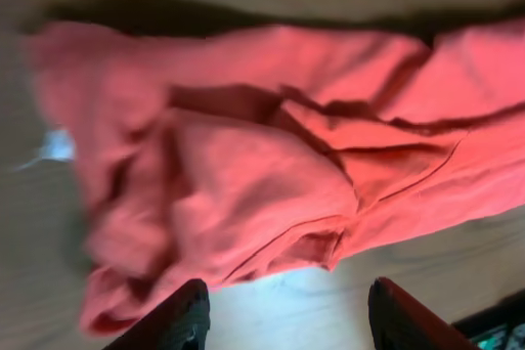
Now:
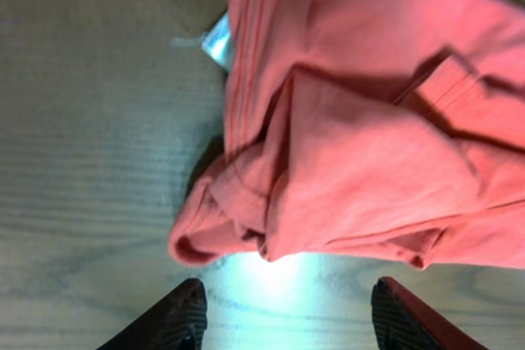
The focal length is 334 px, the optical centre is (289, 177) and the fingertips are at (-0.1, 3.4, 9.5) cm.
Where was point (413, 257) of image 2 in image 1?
[320, 265]
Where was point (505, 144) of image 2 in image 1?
[369, 149]
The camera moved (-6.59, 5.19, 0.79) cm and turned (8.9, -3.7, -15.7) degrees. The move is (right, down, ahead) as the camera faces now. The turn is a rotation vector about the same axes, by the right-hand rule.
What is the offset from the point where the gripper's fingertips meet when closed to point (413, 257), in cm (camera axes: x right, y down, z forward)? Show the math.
Same point in image 1: (320, 265)
Lens distortion: small
Without the rotation = (320, 265) rotated by (-8.9, 3.7, 15.7) degrees = (310, 332)
Disparity in x = 310 − 413 = -103 px
Pixels from centre = 310 − 289 = 21 px
Depth = (focal length × move right − pixels from centre × move ahead) / disparity = (334 × (-6.59) − 21 × 0.79) / (-103) = (-2201.06 − 16.59) / (-103) = -2217.65 / (-103) = 21.5 cm
Right of the camera = (x − centre x) × depth / focal length = (413 − 289) × 21.5 / 334 = 8.0 cm
Down from the camera = (y − centre y) × depth / focal length = (257 − 177) × 21.5 / 334 = 5.1 cm
Offset = (right, down, depth) − fingertips = (8.0, 5.1, 21.5) − (-0.1, 3.4, 9.5) = (8.1, 1.7, 12.0) cm
If I closed now, would that point be between the fingertips? no
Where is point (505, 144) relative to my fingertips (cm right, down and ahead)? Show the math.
Same point in image 1: (369, 149)
Lens distortion: small
Without the rotation = (369, 149) rotated by (-8.9, 3.7, 15.7) degrees = (390, 227)
Disparity in x = 390 − 505 = -115 px
Pixels from centre = 390 − 289 = 101 px
Depth = (focal length × move right − pixels from centre × move ahead) / disparity = (334 × (-6.59) − 101 × 0.79) / (-115) = (-2201.06 − 79.79) / (-115) = -2280.85 / (-115) = 19.8 cm
Right of the camera = (x − centre x) × depth / focal length = (505 − 289) × 19.8 / 334 = 12.8 cm
Down from the camera = (y − centre y) × depth / focal length = (144 − 177) × 19.8 / 334 = -2.0 cm
Offset = (right, down, depth) − fingertips = (12.8, -2.0, 19.8) − (-0.1, 3.4, 9.5) = (12.9, -5.4, 10.3) cm
If I closed now, would that point be between the fingertips? no
